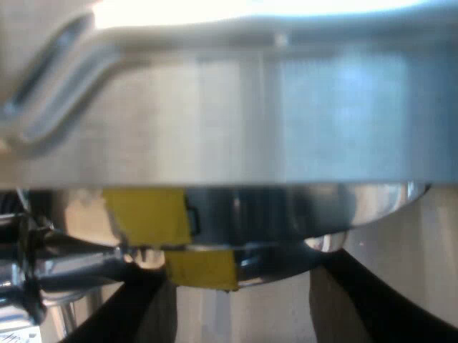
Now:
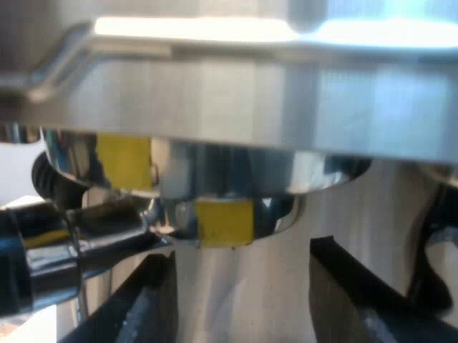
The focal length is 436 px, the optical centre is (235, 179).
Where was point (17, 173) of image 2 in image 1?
out of view
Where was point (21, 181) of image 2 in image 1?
out of view
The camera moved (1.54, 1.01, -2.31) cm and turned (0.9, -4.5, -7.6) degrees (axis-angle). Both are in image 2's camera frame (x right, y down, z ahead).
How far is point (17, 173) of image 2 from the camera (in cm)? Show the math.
Same point in image 1: out of view, so can't triangulate
Depth by eye ≈ 90.5 cm
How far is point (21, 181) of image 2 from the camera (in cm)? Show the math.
Same point in image 1: out of view, so can't triangulate
Depth by eye ≈ 90.3 cm
